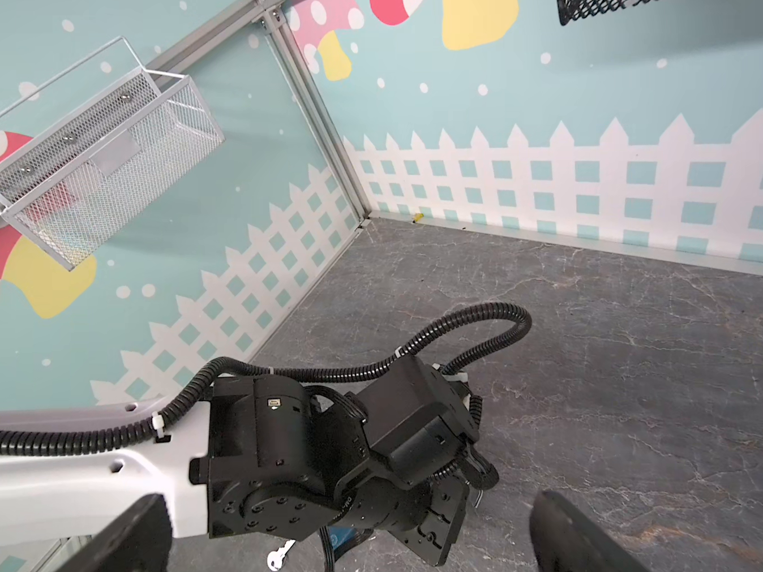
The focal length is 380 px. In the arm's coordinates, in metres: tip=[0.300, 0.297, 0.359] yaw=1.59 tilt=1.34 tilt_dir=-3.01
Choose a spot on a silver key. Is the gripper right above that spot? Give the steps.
Silver key: at (275, 557)
Spot straight below the gripper: below the image
Offset right in the image ≈ -0.250 m
Offset up in the image ≈ 0.115 m
Image right, in the arm's axes = (cos(yaw), sin(yaw)) = (cos(1.59), sin(1.59)) = (-0.019, 1.000)
Image up, in the arm's axes = (-sin(yaw), cos(yaw)) = (-1.000, -0.019)
Move = offset right × image right + offset up × image up = -0.250 × (-0.019, 1.000) + 0.115 × (-1.000, -0.019) = (-0.110, -0.252) m
Goal = tip + move = (0.300, 0.297) + (-0.110, -0.252) = (0.190, 0.045) m
Length of the move = √((-0.110)² + (-0.252)²) = 0.275 m
Lined up (within 0.02 m)? 0.275 ≥ 0.02, so no
